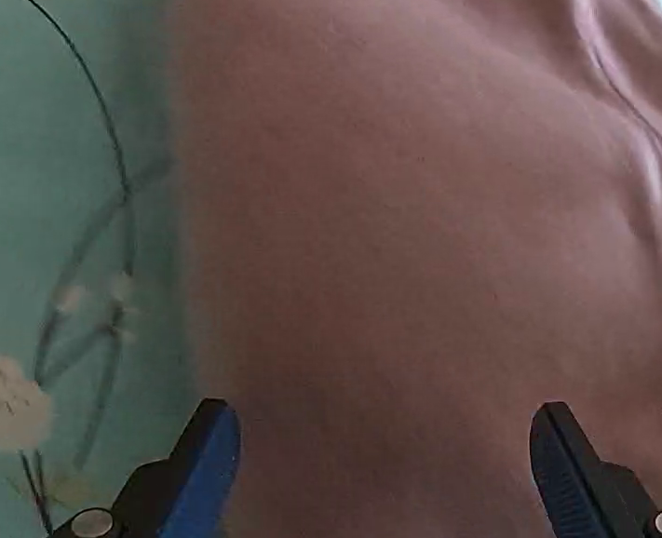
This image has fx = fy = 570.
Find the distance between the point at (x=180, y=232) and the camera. approximately 186 mm
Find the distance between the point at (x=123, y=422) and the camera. approximately 161 mm
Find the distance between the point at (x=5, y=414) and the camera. approximately 148 mm
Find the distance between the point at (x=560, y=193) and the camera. approximately 188 mm
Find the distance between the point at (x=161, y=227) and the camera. approximately 184 mm
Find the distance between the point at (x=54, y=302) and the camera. approximately 164 mm
